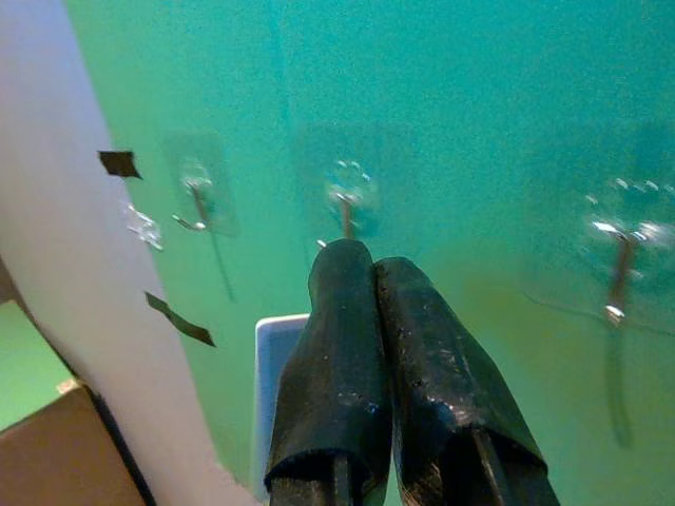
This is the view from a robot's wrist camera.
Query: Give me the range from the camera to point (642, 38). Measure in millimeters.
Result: The depth is 98 mm.
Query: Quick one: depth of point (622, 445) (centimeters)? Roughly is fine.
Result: 14 cm.
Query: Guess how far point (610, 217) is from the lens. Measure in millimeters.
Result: About 116 mm.
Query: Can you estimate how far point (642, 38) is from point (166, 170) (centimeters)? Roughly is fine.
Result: Roughly 23 cm.
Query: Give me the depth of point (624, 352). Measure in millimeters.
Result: Roughly 127 mm.
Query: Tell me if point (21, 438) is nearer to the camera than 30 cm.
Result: no
